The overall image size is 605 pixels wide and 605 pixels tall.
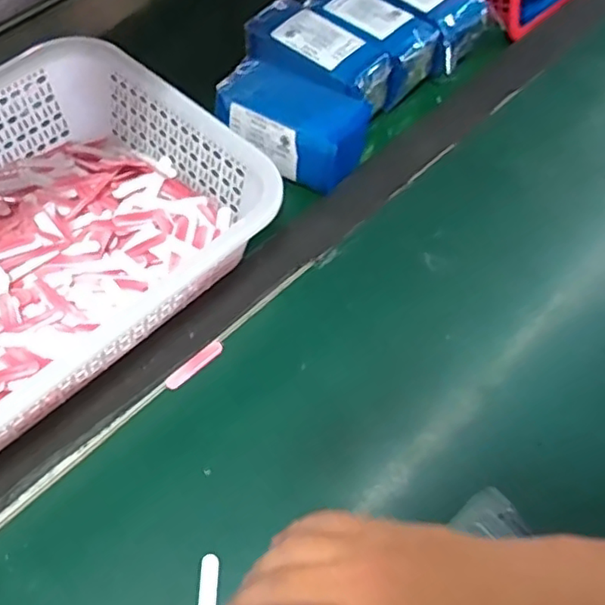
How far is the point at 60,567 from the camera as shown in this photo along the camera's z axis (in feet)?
1.182

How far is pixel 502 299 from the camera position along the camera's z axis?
0.501 metres

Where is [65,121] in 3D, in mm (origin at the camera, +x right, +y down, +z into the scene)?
(-214, -161, 547)

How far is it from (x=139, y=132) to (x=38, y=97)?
9.1 cm

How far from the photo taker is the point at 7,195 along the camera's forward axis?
487 mm

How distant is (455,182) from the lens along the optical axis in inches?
22.58

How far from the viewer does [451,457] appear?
0.426m

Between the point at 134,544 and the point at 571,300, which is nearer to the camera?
the point at 134,544

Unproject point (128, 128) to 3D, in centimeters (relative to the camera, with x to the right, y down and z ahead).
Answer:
(-15.5, -15.2, 54.2)

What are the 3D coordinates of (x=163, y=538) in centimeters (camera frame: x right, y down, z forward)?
(-9.1, 15.5, 37.6)

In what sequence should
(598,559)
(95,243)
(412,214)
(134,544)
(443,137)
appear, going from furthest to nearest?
(443,137), (412,214), (95,243), (134,544), (598,559)

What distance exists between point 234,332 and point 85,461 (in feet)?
0.470

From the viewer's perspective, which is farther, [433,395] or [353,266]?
[353,266]

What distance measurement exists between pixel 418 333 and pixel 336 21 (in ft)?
1.010

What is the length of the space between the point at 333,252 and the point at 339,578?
28.0cm

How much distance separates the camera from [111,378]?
1.410 feet

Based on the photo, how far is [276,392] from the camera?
0.436m

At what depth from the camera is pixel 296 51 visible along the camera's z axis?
0.563 m

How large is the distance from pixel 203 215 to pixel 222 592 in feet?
0.939

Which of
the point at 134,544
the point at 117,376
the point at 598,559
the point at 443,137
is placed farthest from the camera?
the point at 443,137

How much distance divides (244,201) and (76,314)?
155 millimetres

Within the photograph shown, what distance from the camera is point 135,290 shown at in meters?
0.457
